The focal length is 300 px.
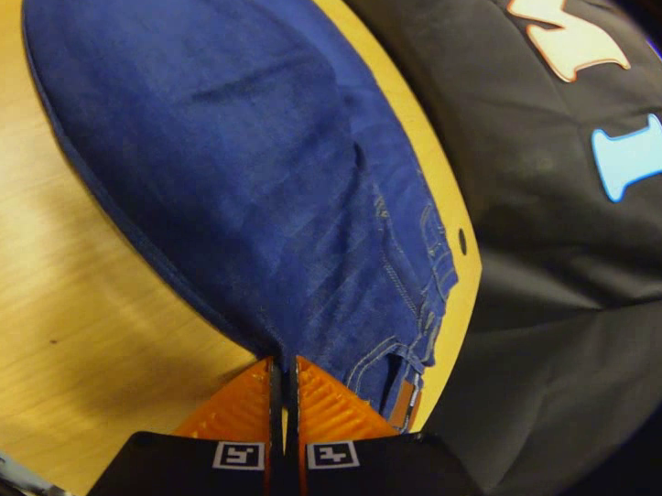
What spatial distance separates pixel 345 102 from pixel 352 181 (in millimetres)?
97

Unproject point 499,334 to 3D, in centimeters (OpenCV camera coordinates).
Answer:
(49.6, 28.0, 71.1)

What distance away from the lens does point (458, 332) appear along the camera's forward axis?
0.42m

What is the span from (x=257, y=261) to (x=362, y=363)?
118mm

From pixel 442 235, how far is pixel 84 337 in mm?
401

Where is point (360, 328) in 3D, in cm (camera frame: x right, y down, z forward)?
(2.2, 6.4, 19.8)

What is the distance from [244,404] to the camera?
0.09 m

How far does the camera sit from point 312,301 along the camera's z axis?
0.555 ft

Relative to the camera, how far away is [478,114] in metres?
0.46

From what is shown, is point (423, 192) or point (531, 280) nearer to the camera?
point (423, 192)

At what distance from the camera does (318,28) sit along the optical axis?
23.7 centimetres

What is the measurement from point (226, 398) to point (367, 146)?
0.25 metres

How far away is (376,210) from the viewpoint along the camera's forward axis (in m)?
0.24

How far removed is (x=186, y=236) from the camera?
0.377ft

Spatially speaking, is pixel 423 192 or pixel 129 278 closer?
pixel 129 278

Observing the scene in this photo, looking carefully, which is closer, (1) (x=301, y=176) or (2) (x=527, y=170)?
(1) (x=301, y=176)

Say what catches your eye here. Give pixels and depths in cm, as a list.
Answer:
- jeans (248,167): 14.3 cm

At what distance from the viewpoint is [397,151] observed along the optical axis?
1.036 ft
